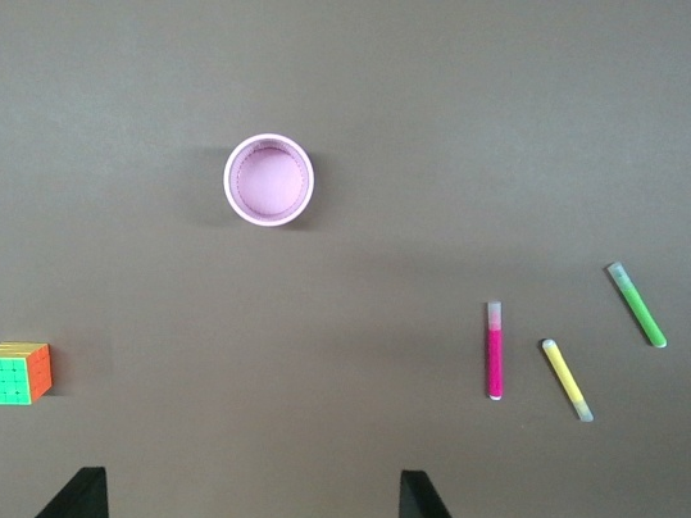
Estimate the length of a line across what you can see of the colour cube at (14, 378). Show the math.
Actual size ~ 7.6 cm
Endpoints: (14, 342), (14, 404)
Size in the image = 404 - 342 = 62 px
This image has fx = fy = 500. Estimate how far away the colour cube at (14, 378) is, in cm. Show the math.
Distance from the camera = focal length * actual size / size in the image = 500 * 7.6 / 62 = 61.3 cm
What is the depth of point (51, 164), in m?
0.573
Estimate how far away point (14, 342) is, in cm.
62.4
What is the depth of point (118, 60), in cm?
54.7
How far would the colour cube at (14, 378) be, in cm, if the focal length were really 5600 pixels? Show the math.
Distance from the camera = focal length * actual size / size in the image = 5600 * 7.6 / 62 = 686.5 cm
